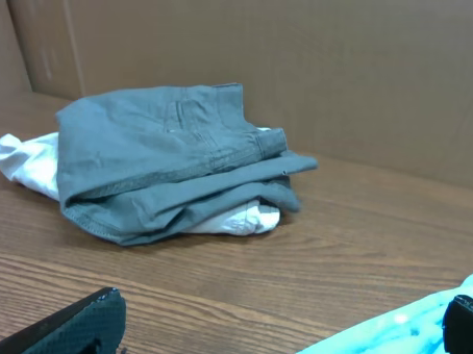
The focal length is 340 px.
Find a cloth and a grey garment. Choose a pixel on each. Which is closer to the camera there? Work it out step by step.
Cloth: at (394, 344), depth ≈ 27.8 cm
Grey garment: at (167, 160), depth ≈ 36.4 cm
Comparison: 27.8 < 36.4
Answer: cloth
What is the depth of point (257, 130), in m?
0.456
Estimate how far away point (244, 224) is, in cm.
35.7
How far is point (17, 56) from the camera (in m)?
0.613
